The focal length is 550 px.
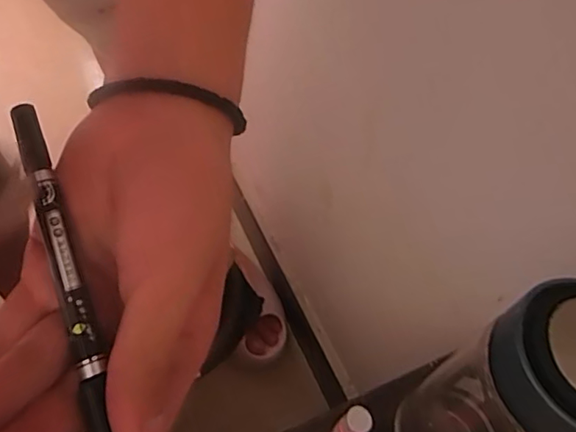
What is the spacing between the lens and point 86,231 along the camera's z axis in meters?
0.199

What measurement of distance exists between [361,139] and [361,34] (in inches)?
4.09

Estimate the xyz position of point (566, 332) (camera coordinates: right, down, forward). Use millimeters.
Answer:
(122, 49, 265)

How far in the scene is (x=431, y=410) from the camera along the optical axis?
44.9 cm

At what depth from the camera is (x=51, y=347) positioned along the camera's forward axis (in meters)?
0.183

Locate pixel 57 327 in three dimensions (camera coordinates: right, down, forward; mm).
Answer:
(-80, 37, 188)

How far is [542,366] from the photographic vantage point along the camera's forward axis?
0.844ft

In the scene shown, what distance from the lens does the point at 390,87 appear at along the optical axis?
45.4 cm

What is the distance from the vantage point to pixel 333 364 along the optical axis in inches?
33.37

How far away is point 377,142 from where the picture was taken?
504 mm

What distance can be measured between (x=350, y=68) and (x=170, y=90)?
0.989 ft

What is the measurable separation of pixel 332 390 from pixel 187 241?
714mm

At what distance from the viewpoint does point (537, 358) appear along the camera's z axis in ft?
0.849

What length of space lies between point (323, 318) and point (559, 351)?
1.987 ft

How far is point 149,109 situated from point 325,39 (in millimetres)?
315

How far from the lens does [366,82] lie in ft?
1.525

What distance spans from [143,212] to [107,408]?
0.062m

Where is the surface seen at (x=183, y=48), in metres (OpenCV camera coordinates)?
(-0.042, -0.067, 0.207)
